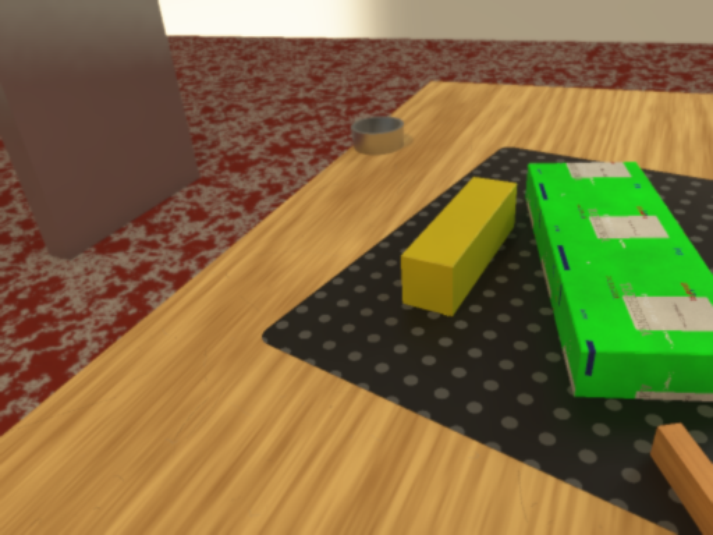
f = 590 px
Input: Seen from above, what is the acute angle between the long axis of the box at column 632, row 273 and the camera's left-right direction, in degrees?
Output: Approx. 83 degrees.
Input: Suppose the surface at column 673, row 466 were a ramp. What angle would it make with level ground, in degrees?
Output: Approx. 90 degrees.
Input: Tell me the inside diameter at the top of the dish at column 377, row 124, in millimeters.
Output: Approx. 50 millimetres.
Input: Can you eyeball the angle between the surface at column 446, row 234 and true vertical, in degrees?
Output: Approx. 90 degrees.
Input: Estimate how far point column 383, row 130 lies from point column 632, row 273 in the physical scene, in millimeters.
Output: Approx. 380 millimetres.
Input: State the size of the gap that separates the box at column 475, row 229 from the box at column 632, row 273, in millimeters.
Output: Approx. 15 millimetres.
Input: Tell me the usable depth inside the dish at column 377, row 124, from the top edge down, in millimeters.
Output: Approx. 21 millimetres.
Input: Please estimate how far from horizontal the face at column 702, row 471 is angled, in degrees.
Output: Approx. 0 degrees.
